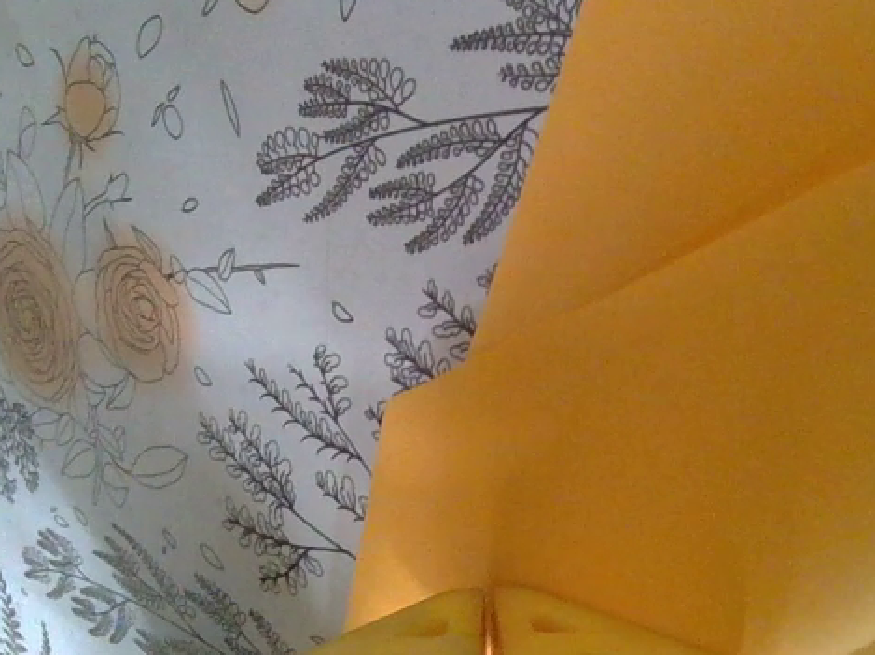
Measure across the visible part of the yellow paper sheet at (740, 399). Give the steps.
Actual span ≈ 4.3 cm
Edges: (674, 263), (863, 651)
Apparent span = √((863 − 674)² + (651 − 263)²) = 432 px
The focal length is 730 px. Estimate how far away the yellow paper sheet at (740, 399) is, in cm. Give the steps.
Distance from the camera = focal length × actual span / apparent span = 730 × 4.3 / 432 = 7.3 cm
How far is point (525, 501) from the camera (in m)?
0.08
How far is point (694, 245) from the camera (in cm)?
7.0
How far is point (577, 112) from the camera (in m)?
0.08
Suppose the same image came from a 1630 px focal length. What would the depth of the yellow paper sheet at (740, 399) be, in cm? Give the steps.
Distance from the camera = focal length × actual span / apparent span = 1630 × 4.3 / 432 = 16.2 cm
